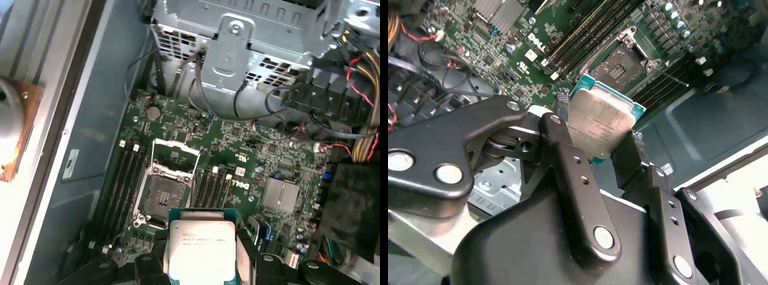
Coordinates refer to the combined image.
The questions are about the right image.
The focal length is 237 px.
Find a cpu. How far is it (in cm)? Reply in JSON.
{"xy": [601, 121], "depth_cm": 14.2}
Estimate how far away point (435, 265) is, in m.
0.059
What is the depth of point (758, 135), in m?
0.208
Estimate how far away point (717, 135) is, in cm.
25.3
